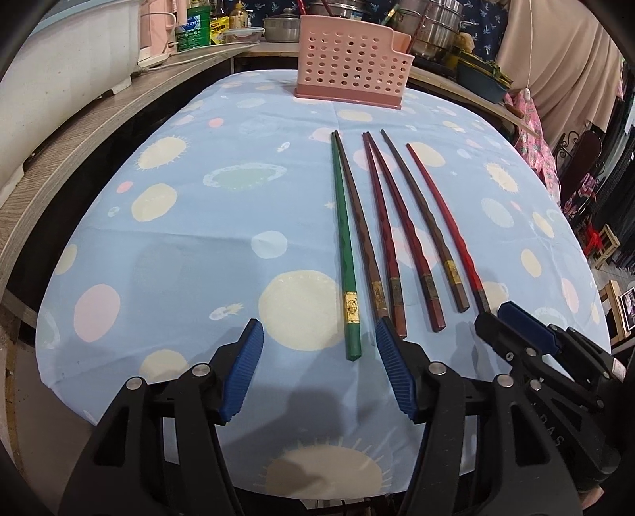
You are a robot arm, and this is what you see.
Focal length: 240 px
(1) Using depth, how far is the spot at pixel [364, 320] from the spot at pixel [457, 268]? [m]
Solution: Around 0.091 m.
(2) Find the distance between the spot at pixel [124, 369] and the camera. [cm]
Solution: Around 10.0 cm.
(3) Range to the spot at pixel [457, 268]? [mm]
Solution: Around 169 mm.
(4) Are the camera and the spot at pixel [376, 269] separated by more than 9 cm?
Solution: Yes.
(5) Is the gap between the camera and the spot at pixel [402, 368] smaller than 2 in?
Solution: No.
